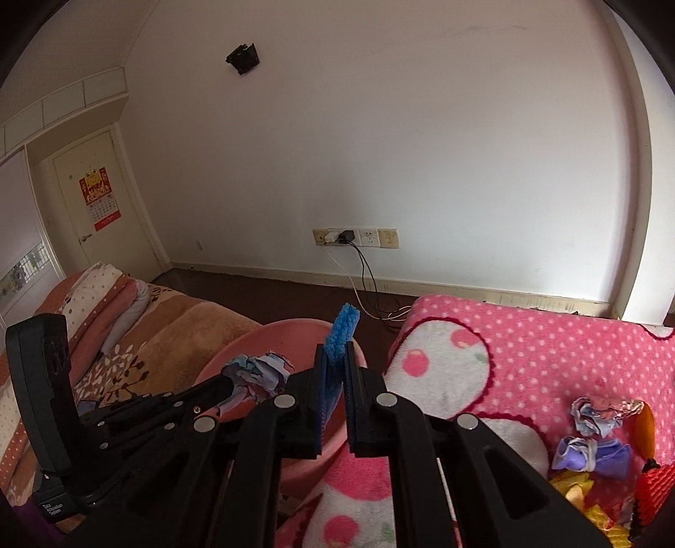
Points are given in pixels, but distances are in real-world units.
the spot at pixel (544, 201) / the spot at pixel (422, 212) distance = 458 mm.
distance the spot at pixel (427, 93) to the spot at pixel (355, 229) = 641 mm.
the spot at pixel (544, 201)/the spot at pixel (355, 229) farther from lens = The spot at pixel (355, 229).
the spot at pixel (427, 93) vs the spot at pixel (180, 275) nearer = The spot at pixel (427, 93).
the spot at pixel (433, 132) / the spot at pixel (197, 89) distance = 1329 mm.
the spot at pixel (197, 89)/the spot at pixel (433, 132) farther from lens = The spot at pixel (197, 89).
